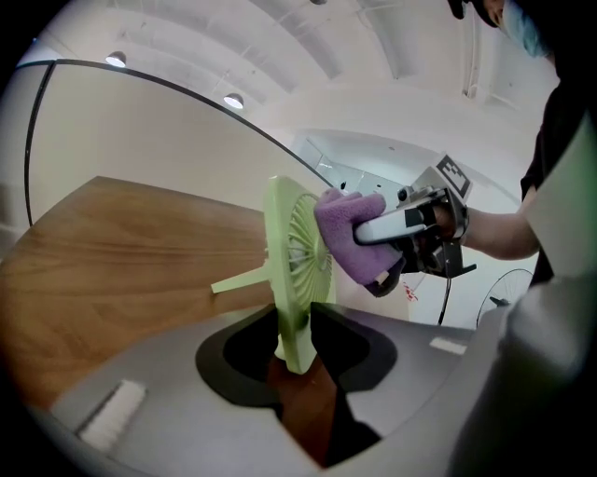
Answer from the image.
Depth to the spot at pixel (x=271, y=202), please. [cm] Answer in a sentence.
Relative to the camera, the spot at pixel (x=271, y=202) sits at a depth of 8.2 cm.
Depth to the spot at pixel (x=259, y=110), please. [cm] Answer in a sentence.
Relative to the camera, the spot at pixel (x=259, y=110) sits at a depth of 373.7 cm.
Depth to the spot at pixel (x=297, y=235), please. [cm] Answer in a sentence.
Relative to the camera, the spot at pixel (x=297, y=235) sits at a depth of 9.8 cm.
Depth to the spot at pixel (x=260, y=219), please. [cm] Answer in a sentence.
Relative to the camera, the spot at pixel (x=260, y=219) sits at a depth of 46.2 cm.
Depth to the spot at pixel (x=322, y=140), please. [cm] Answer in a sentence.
Relative to the camera, the spot at pixel (x=322, y=140) sits at a depth of 335.8 cm.
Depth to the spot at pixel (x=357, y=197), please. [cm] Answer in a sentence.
Relative to the camera, the spot at pixel (x=357, y=197) sits at a depth of 13.1 cm.
